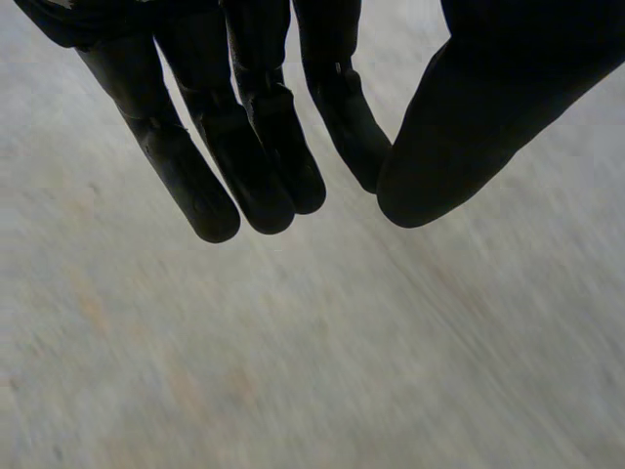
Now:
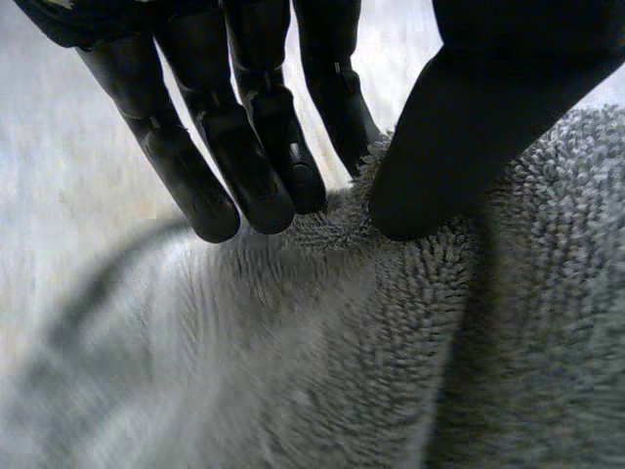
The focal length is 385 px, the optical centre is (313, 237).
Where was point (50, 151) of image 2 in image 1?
out of view
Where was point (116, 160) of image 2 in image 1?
[5, 131]
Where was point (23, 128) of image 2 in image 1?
out of view
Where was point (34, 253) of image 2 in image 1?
out of view
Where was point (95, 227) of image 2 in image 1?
[8, 205]
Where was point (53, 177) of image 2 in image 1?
out of view
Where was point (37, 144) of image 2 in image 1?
out of view
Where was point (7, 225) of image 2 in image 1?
out of view
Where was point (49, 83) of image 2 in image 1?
out of view
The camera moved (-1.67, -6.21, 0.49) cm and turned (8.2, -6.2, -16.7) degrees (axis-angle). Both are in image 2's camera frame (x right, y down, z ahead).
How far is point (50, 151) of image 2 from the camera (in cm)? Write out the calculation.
Match in image 1: out of view, so can't triangulate
Depth ≈ 62.3 cm
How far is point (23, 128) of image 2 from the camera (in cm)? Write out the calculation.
Match in image 1: out of view, so can't triangulate
Depth ≈ 64.3 cm
